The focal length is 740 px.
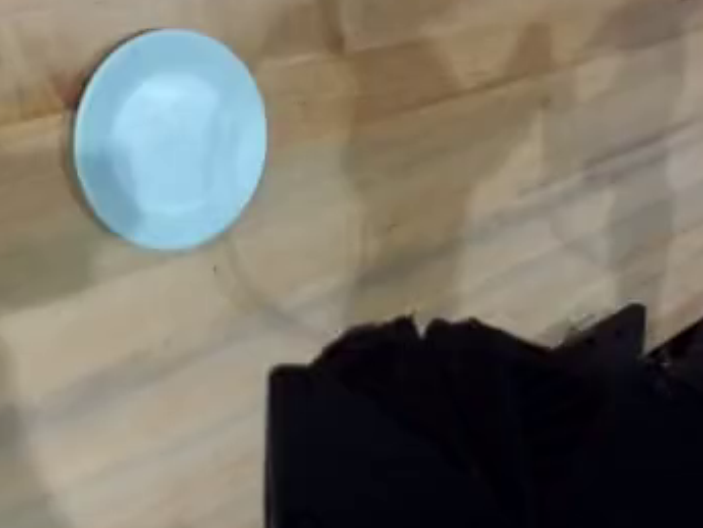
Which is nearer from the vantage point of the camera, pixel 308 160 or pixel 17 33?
pixel 17 33

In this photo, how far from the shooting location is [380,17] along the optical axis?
471 millimetres

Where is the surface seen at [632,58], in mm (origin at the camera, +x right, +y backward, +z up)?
(232, -664, 172)

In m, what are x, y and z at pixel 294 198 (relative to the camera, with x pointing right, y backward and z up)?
(-0.036, -0.458, 0.040)

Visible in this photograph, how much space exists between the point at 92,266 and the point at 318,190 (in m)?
0.154

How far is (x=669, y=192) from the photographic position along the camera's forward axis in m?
0.760

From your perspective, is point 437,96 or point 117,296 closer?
point 117,296

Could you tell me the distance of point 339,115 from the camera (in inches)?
18.38

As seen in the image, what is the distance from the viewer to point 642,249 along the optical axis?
0.751 meters

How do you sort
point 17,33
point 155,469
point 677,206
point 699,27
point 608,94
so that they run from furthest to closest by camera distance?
point 677,206 → point 699,27 → point 608,94 → point 155,469 → point 17,33

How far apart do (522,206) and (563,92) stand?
0.094 meters

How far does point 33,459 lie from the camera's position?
14.86 inches

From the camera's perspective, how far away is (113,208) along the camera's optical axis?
1.223 ft

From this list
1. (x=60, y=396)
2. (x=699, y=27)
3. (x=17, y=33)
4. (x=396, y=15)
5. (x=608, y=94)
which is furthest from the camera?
(x=699, y=27)

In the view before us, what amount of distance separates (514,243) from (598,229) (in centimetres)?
11.5

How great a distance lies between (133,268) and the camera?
1.290 feet

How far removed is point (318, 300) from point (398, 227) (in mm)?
81

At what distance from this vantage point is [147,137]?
378mm

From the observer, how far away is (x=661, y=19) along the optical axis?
2.221ft

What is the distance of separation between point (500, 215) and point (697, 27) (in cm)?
28.8

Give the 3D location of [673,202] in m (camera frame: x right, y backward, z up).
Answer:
(0.308, -0.770, 0.059)

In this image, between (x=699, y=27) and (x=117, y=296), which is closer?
(x=117, y=296)

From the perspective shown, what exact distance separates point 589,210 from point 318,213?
0.996ft
